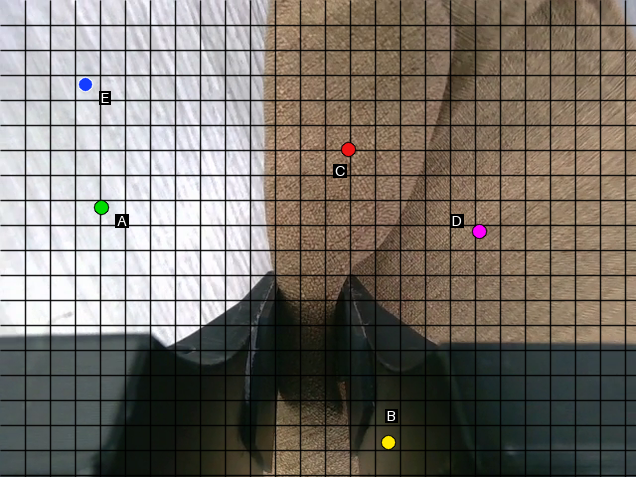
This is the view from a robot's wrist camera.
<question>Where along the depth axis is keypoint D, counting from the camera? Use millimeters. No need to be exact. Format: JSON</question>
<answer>{"result_mm": 149}</answer>
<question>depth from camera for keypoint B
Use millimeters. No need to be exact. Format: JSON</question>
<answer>{"result_mm": 61}</answer>
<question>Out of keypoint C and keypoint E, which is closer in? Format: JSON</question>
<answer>{"result": "keypoint C"}</answer>
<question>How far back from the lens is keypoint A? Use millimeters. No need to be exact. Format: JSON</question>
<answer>{"result_mm": 153}</answer>
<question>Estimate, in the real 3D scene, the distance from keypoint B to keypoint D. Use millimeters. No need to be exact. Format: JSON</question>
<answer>{"result_mm": 107}</answer>
